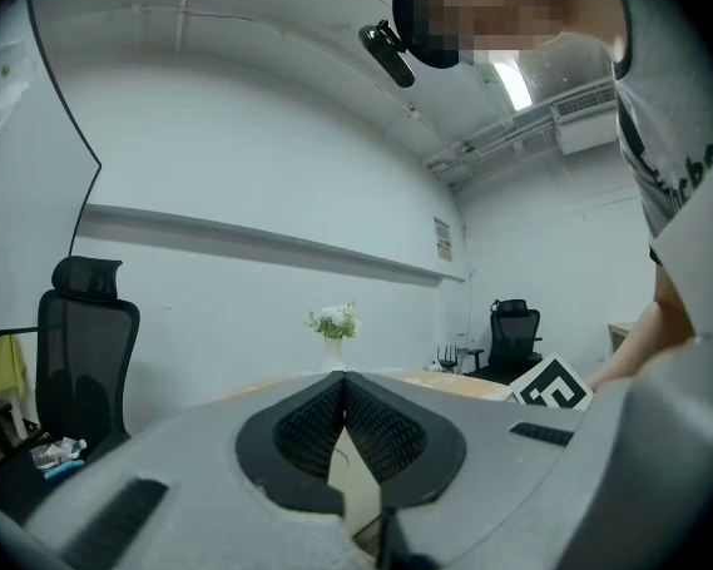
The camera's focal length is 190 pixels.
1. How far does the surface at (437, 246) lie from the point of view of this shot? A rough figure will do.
222 cm or so.
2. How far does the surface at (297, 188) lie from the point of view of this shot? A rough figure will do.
115 cm or so.
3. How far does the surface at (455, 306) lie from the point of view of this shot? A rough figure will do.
245 cm or so.
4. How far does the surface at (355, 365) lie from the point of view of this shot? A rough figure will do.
148 cm or so.
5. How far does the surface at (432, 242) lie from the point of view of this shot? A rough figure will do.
215 cm or so.
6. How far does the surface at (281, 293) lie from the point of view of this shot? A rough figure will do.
118 cm or so.
